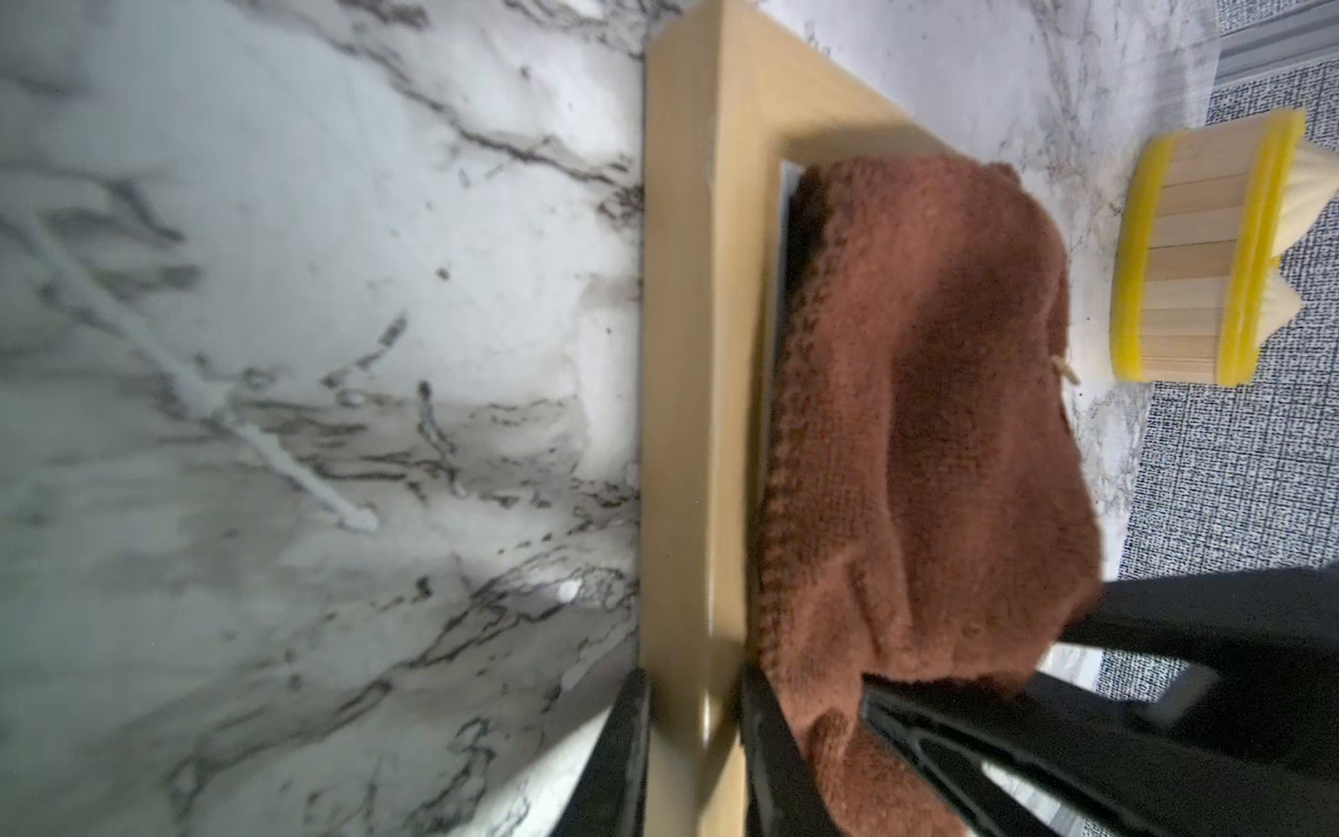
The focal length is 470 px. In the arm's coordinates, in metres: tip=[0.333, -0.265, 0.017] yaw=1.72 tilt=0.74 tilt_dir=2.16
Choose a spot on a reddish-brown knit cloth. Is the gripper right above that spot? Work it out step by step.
Reddish-brown knit cloth: pixel (921, 405)
Spot straight below the gripper: (658, 667)
Gap right in the picture ~ 0.042 m
Gap up in the picture ~ 0.053 m
Picture right, in the arm's axes = (cos(yaw), sin(yaw)) = (cos(1.72), sin(1.72)) = (-0.149, 0.989)
Picture up, in the arm's axes = (-sin(yaw), cos(yaw)) = (-0.989, -0.149)
Move = gap right * picture right + gap up * picture up = 0.042 * (-0.149, 0.989) + 0.053 * (-0.989, -0.149) = (-0.059, 0.034) m
Goal = tip + move = (0.333, -0.265) + (-0.059, 0.034) = (0.274, -0.231) m
Distance to move = sqrt((-0.059)**2 + 0.034**2) = 0.068 m
Lined up (within 0.02 m)? 0.068 >= 0.02, so no
